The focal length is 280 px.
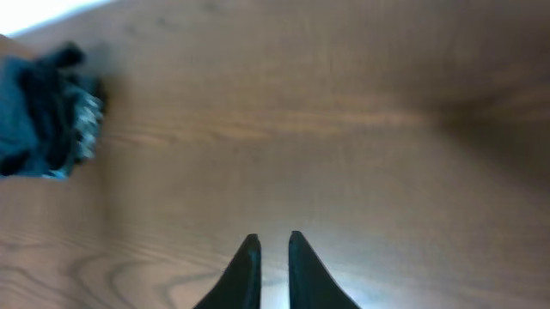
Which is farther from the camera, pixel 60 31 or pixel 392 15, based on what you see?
pixel 60 31

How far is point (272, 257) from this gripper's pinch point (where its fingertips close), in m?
0.262

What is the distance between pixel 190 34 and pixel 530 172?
0.500 metres

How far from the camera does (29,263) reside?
0.521 metres

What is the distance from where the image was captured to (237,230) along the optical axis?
36.6cm

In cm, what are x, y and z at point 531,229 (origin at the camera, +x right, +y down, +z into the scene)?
(23.6, 6.9, 25.1)

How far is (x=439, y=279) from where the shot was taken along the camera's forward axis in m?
0.270

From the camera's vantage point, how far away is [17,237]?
0.553 m

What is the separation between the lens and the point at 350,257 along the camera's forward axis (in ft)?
1.003

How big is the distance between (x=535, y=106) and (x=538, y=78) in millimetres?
30

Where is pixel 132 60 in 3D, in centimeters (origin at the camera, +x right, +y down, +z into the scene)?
(-26.8, -17.8, 53.2)

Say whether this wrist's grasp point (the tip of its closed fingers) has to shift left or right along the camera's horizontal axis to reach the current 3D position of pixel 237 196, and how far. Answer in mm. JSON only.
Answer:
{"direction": "left", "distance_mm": 47}

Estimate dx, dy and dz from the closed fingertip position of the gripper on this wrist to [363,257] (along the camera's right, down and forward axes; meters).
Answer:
(0.099, 0.078, 0.205)

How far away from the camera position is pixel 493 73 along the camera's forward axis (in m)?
0.290

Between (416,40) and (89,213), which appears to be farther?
(89,213)

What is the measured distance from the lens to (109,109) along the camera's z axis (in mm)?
527

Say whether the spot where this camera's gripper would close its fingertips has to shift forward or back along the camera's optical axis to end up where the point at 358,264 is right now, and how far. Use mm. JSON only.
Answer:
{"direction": "forward", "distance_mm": 206}

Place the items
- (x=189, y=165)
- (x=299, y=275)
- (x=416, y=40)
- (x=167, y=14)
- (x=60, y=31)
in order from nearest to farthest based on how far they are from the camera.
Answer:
1. (x=299, y=275)
2. (x=416, y=40)
3. (x=189, y=165)
4. (x=167, y=14)
5. (x=60, y=31)

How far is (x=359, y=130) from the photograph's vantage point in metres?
0.332

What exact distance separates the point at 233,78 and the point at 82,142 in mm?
313

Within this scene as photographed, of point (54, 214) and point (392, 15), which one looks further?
point (54, 214)

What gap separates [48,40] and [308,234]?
2.576 ft

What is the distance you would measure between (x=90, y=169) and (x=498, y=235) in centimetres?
60.4

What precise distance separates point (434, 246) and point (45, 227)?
64.6 centimetres

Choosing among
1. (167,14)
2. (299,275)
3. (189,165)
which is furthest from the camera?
(167,14)

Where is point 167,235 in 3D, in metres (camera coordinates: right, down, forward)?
(-0.155, 0.121, 0.409)

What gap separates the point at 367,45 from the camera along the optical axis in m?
0.352
